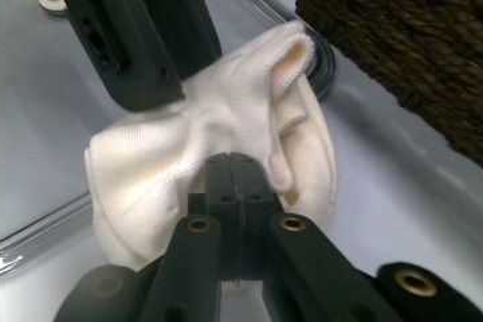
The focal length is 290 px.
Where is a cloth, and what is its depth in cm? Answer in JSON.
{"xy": [248, 112], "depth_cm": 8.9}
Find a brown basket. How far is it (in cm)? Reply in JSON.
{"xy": [413, 42], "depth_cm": 11.7}
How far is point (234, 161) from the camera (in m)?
0.087
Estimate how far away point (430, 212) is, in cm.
11.2
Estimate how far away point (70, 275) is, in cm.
11.1
